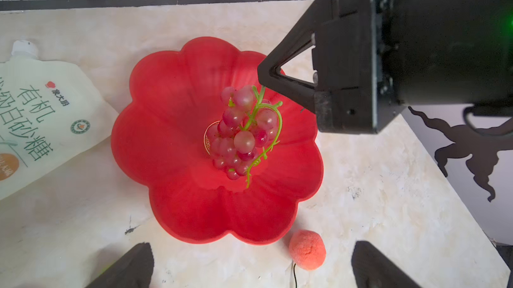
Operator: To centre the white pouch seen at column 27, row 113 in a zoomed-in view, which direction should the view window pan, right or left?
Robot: left
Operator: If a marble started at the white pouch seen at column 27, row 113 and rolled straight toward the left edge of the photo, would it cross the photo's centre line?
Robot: no
